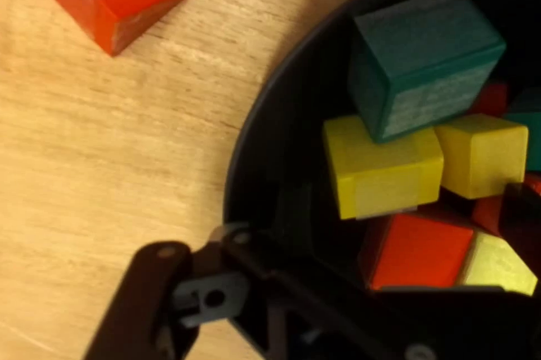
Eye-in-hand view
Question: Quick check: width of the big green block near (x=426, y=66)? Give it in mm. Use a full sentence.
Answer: The big green block near (x=426, y=66) is roughly 54 mm across.

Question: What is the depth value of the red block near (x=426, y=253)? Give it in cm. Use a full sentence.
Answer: Seen from the camera, the red block near (x=426, y=253) lies at a depth of 17 cm.

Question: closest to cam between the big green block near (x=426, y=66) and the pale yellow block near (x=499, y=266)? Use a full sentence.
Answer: Comparing how far the big green block near (x=426, y=66) and the pale yellow block near (x=499, y=266) are from the camera, the nearer is the big green block.

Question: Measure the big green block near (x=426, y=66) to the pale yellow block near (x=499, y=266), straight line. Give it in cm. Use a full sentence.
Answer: The segment joining the big green block near (x=426, y=66) and the pale yellow block near (x=499, y=266) has a length of 10 cm.

